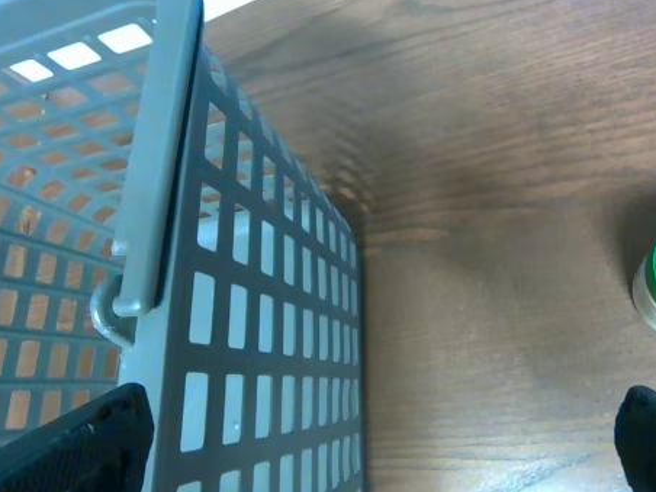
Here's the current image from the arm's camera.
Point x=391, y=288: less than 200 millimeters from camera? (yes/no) No.
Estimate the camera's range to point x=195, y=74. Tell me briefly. Its depth is about 167 millimeters.
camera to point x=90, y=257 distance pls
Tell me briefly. Maybe 435 millimeters.
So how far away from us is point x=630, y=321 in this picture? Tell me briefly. Point x=630, y=321 sits about 311 millimeters away.
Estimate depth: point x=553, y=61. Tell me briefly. Close to 388 millimeters.
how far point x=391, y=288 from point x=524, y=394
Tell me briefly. Somewhere around 134 millimeters.
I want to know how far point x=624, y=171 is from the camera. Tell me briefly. Maybe 338 millimeters.
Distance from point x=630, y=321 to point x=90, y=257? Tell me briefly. Close to 439 millimeters.
